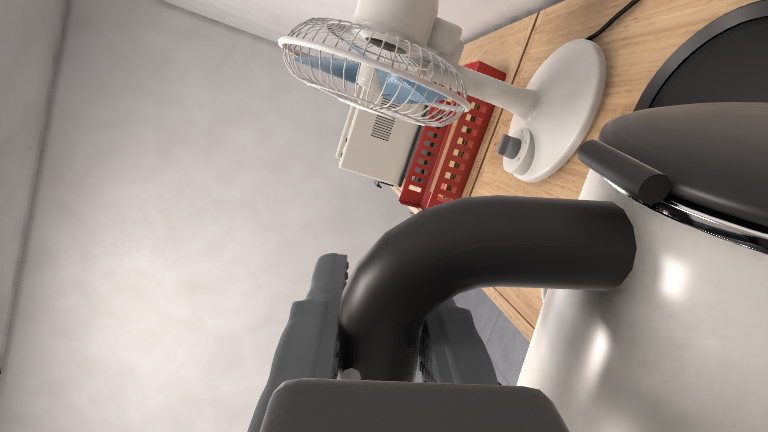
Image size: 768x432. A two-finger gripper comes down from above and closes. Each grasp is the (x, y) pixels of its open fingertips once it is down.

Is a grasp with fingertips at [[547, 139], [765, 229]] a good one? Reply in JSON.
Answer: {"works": true}

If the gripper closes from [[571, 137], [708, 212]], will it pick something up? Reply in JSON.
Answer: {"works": true}

